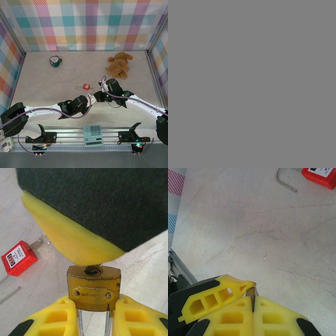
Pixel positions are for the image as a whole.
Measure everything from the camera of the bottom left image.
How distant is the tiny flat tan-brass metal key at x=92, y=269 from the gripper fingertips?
3 centimeters
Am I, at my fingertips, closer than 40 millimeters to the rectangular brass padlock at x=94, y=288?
Yes
